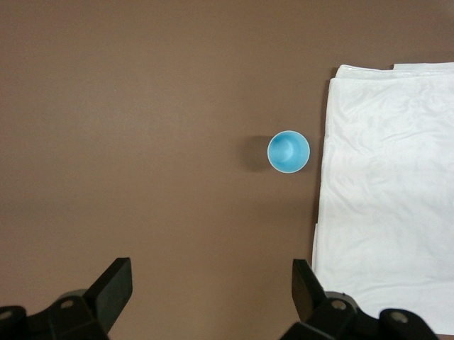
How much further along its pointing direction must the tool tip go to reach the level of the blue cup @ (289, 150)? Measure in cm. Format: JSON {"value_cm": 41.7}
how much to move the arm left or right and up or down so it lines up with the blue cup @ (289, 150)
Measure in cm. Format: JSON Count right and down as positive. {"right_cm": 13.4, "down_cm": -7.3}
